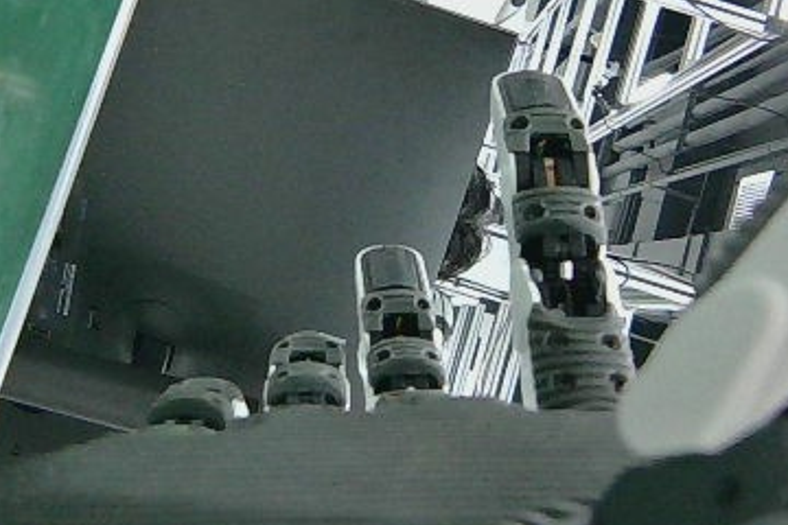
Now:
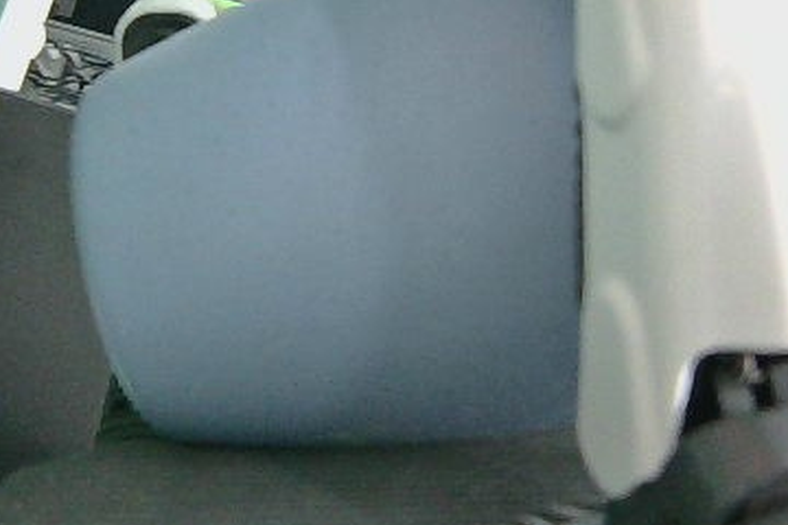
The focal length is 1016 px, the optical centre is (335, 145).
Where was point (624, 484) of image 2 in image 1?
on the gripper
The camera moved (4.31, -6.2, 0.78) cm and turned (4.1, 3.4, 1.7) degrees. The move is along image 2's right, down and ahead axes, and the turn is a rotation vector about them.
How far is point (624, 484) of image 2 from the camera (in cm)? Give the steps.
Same point in image 1: it moves with the camera, so can't triangulate
Estimated depth: about 7.9 cm
